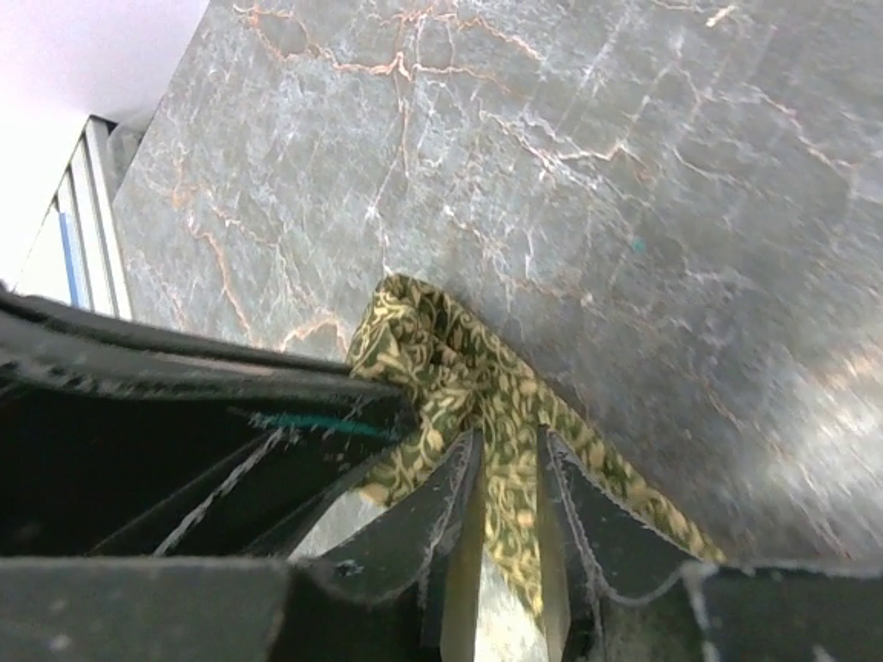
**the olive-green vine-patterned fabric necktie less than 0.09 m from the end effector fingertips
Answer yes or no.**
Yes

